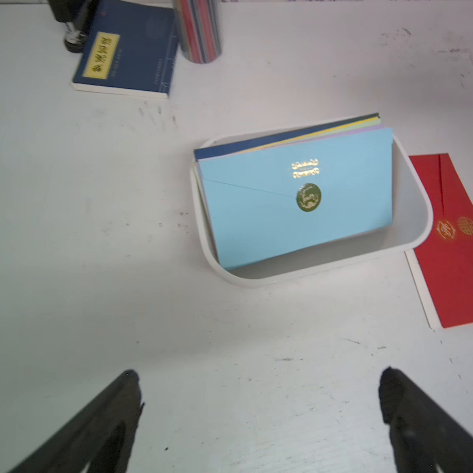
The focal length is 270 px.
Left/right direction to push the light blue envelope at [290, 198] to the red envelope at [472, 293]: right.
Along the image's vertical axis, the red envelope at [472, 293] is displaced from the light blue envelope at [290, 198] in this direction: down.
